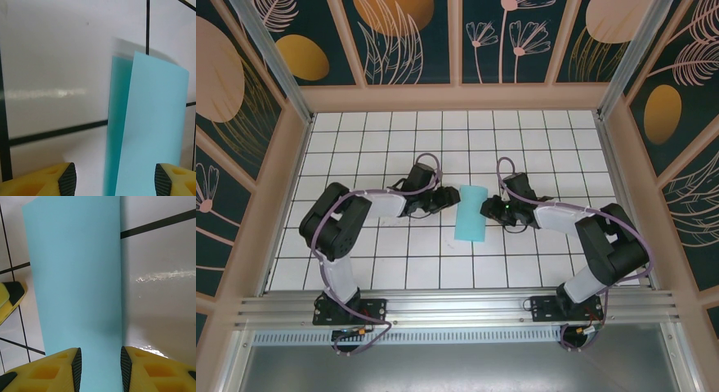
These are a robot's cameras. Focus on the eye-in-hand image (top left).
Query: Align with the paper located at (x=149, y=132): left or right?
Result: right
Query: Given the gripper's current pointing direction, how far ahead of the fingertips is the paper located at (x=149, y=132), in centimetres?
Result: 4.8
